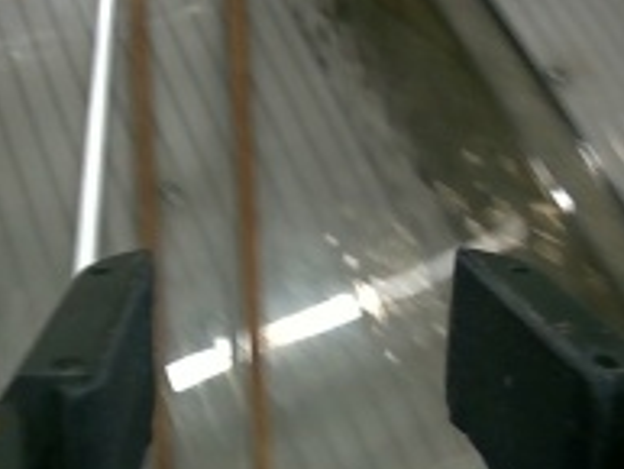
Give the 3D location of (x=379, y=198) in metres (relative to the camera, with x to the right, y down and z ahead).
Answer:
(0.024, -0.013, 0.257)

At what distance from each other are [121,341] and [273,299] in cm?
15.3

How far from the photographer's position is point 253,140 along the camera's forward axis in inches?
10.08

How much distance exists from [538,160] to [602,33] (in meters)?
0.147

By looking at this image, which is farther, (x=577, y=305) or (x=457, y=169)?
(x=457, y=169)

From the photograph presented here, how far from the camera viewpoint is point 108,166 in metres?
0.240

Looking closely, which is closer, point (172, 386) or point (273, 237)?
point (172, 386)

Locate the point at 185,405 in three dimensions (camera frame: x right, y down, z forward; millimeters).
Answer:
(-39, 53, 213)

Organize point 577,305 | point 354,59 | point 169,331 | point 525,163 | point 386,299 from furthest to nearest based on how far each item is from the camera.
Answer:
point 354,59 → point 386,299 → point 169,331 → point 525,163 → point 577,305

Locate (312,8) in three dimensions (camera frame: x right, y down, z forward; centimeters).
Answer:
(-0.1, -8.9, 27.9)

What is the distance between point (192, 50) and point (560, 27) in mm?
155

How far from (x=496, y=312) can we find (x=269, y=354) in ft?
0.468

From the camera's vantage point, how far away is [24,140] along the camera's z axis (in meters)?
0.237

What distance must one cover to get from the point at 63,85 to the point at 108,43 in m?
0.025

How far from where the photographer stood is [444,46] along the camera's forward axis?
0.210m

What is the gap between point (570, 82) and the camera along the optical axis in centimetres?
29.5

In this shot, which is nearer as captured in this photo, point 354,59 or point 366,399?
point 366,399

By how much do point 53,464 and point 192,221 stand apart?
172mm

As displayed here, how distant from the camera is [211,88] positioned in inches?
10.28

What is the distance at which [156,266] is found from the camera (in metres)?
0.229

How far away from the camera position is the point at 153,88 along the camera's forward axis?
0.256 metres

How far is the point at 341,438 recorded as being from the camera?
0.720 feet

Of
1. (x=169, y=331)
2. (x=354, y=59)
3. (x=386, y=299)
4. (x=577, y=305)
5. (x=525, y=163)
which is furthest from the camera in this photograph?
(x=354, y=59)
